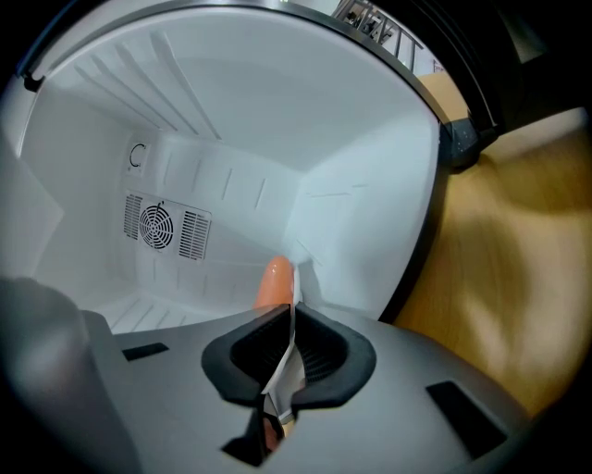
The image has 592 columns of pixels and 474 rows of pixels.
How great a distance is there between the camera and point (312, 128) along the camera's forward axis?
106 mm

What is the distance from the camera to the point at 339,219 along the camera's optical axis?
0.111m

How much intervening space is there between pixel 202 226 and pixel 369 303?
259 mm

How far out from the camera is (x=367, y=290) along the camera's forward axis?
0.072 metres

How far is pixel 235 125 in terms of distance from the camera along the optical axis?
5.09 inches

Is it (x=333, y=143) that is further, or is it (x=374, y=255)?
(x=333, y=143)

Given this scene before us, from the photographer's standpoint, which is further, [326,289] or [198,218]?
[198,218]

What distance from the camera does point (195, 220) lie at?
21.2cm

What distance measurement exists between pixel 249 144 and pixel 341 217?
0.573 feet

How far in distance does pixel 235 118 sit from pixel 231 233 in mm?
176

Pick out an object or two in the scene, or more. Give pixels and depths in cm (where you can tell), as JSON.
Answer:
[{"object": "sausage", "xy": [275, 283]}, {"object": "fan vent", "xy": [166, 228], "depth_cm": 19.7}]

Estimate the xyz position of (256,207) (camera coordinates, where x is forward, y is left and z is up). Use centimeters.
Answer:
(23.3, 6.7, 4.8)

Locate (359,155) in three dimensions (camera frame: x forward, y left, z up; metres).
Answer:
(0.100, -0.053, 0.066)

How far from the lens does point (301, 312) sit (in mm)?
92

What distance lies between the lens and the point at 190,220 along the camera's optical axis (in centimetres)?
21.0

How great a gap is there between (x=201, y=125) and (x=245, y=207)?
0.142m

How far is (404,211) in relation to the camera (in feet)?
0.200

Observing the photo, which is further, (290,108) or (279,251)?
(279,251)
